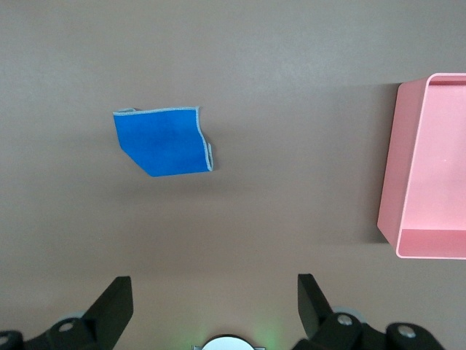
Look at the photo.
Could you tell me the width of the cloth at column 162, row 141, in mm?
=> 172 mm
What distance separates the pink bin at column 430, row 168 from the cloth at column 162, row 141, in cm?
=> 53.9 cm
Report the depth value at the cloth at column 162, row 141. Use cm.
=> 55.8 cm
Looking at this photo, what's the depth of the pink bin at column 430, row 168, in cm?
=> 56.2 cm
